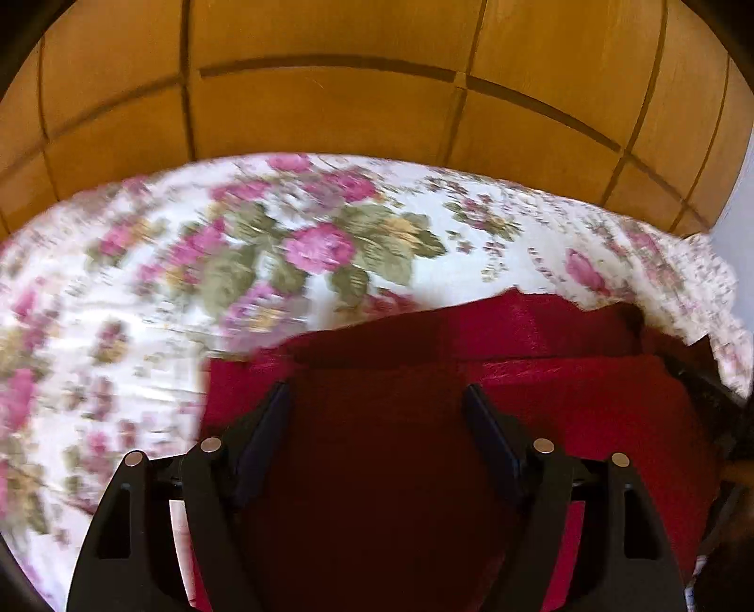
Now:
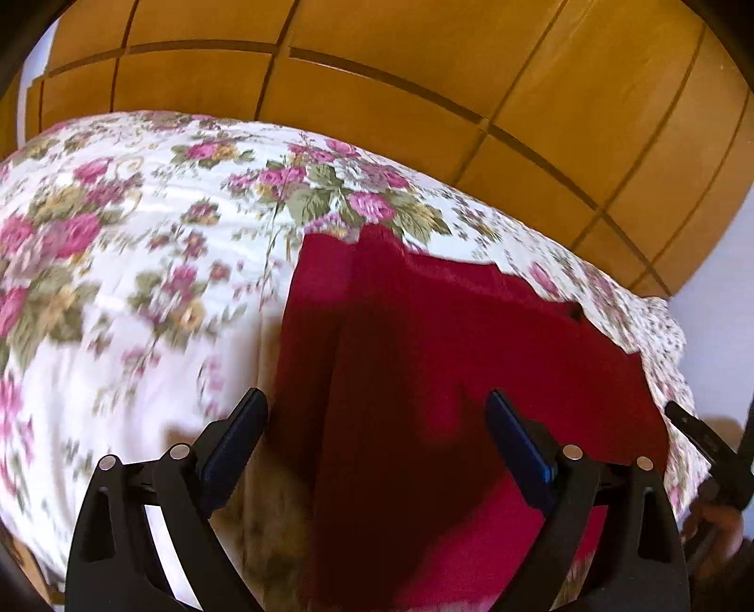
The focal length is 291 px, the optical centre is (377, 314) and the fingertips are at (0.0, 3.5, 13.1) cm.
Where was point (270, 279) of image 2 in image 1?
[179, 433]
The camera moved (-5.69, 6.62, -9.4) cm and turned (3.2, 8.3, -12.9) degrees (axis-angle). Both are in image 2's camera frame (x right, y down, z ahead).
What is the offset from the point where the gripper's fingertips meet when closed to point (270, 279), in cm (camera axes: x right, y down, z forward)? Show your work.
Same point in image 1: (179, 433)
Lens distortion: too large to triangulate
Depth by eye ≈ 18.9 cm
Right of the camera ≈ -7.3 cm
Down from the camera ≈ -2.4 cm
From the fingertips = (right, down, depth) − fingertips = (-7.3, -2.4, 18.9) − (0.0, 3.5, 13.1) = (-7.3, -5.9, 5.8) cm
Between the fingers? no
